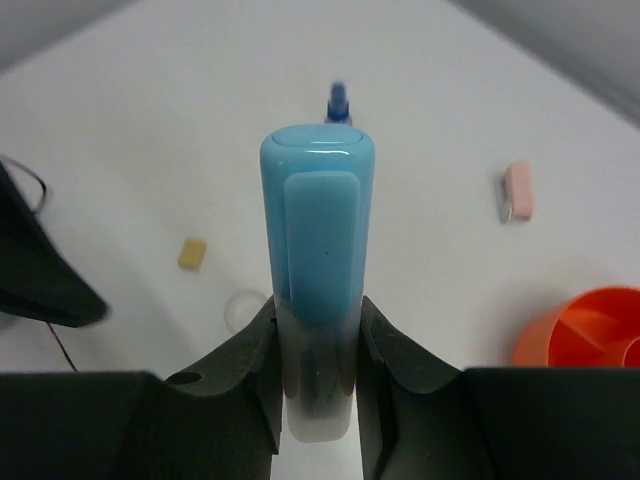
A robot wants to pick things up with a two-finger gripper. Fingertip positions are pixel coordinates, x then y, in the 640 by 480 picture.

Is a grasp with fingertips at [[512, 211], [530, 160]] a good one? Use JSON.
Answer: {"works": false, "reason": "finger_hits_object"}

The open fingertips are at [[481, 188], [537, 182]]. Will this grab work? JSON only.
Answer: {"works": true}

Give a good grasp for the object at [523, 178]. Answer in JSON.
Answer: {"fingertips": [[483, 201], [542, 202]]}

